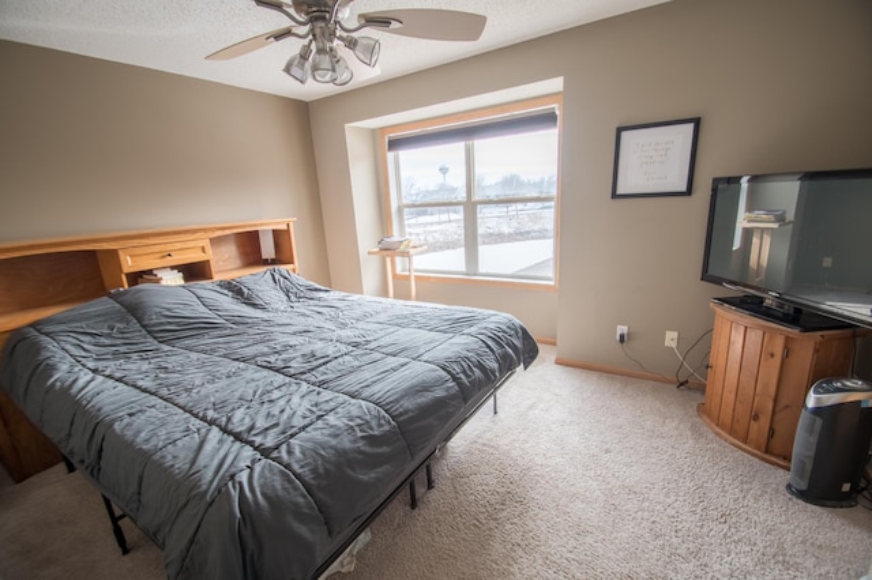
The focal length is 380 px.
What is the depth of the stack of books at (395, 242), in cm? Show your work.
Edge pixels: (378, 243), (409, 243)
Physical size ~ 31.9 cm
Size in pixels = 409 - 378 = 31 px
Distance from the camera = focal length * physical size / size in pixels = 380 * 31.9 / 31 = 391.0 cm
